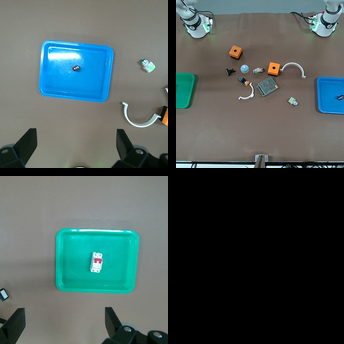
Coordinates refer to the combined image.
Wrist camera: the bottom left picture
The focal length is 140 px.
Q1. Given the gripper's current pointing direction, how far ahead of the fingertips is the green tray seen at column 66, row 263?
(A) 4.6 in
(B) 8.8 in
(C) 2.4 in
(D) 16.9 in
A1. D

